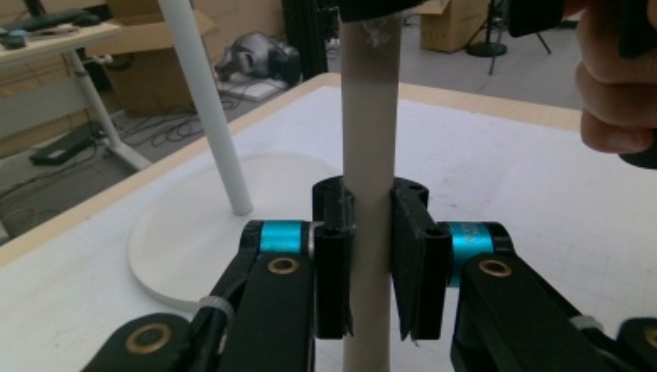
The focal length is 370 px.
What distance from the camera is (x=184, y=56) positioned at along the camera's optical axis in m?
0.256

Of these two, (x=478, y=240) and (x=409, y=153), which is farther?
(x=409, y=153)

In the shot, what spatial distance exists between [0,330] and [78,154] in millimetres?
2118

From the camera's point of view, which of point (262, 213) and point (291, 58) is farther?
point (291, 58)

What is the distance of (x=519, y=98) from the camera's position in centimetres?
206.8

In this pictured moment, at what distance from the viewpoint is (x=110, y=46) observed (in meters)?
1.991

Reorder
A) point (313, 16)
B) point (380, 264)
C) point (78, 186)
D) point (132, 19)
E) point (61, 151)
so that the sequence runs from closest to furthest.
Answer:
point (380, 264), point (313, 16), point (78, 186), point (61, 151), point (132, 19)

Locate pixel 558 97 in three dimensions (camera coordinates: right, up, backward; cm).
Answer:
(128.0, 49.4, -202.7)

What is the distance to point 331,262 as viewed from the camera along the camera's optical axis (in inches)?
3.18

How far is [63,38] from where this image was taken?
1299mm

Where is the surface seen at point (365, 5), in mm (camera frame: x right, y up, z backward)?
(7, 32, -65)

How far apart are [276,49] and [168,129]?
0.917m

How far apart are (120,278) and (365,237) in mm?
287

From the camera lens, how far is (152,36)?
6.541 ft

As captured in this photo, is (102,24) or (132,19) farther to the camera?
(132,19)

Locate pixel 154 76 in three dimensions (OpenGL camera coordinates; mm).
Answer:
(-1044, 653, -2207)

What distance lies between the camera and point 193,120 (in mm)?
2238

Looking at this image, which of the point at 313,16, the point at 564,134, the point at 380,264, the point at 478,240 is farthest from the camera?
the point at 313,16

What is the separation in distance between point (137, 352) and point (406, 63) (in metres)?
2.903

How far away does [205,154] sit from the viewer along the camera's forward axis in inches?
18.36

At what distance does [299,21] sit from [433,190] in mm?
1215

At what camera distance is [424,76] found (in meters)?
2.496

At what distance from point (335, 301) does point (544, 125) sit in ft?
1.540
